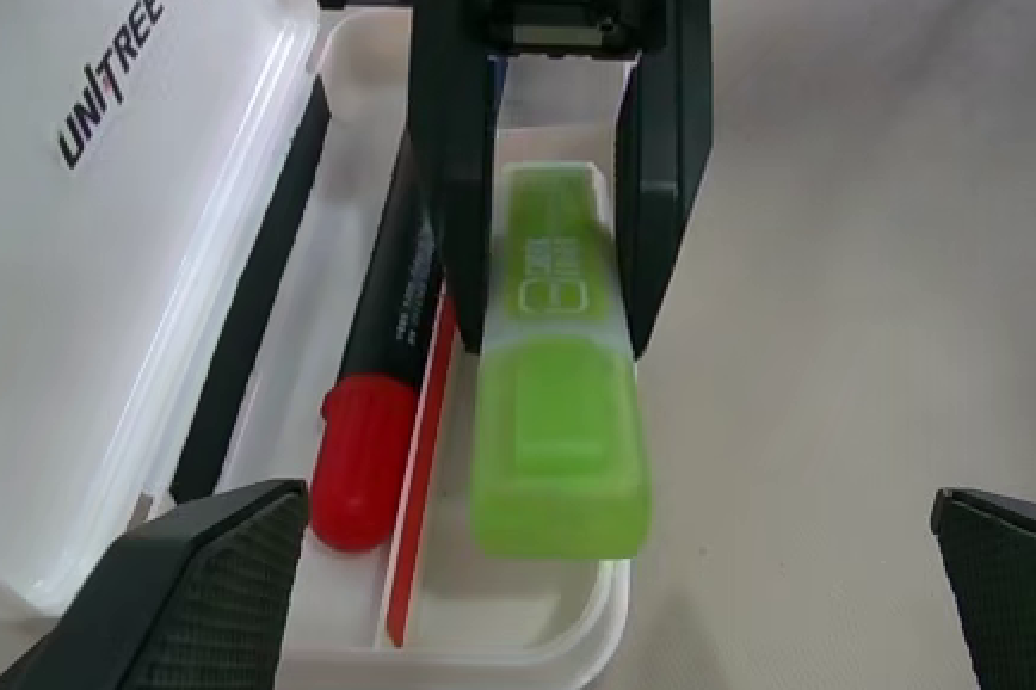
> Not the pixel distance, the real one: how far is the red marker seen at 373,402 from the green highlighter seen at 557,457?
roughly 4.2 cm
> In this image, is the green highlighter seen at 557,457 narrower than 4.8 cm? Write 1 for yes and 0 for no.
1
> Distance of the red marker seen at 373,402 from the lens?
Approximately 16.2 cm.
